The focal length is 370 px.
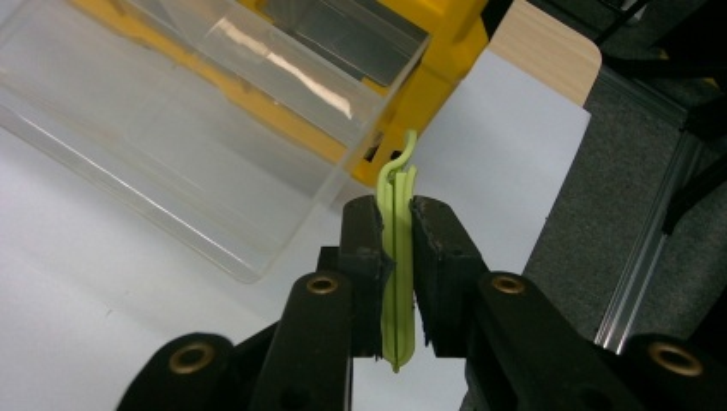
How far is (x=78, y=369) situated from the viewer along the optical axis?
0.910 ft

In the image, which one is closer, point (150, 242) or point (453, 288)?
point (453, 288)

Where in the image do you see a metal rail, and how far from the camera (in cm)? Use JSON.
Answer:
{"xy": [650, 249], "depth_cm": 103.8}

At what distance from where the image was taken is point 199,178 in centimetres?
31.4

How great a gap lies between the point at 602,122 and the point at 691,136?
27.8 cm

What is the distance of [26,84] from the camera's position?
1.021 feet

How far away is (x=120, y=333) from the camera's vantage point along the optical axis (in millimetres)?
286

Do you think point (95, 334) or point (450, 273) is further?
point (95, 334)

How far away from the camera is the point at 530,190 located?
34.7 centimetres

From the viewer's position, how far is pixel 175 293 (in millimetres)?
296

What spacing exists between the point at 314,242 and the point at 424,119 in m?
0.170

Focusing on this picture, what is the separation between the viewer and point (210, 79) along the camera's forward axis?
31.6 centimetres

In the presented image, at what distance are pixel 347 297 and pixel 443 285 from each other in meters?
0.020

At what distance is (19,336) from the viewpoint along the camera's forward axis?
0.277 metres

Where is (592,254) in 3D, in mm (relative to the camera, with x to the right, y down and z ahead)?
(627, 135, 1013)

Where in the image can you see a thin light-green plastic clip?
[396, 257]

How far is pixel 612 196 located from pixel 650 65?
38.4 centimetres

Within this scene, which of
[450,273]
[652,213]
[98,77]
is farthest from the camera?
[652,213]

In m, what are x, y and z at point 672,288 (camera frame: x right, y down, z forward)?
(0.862, 0.233, 1.027)
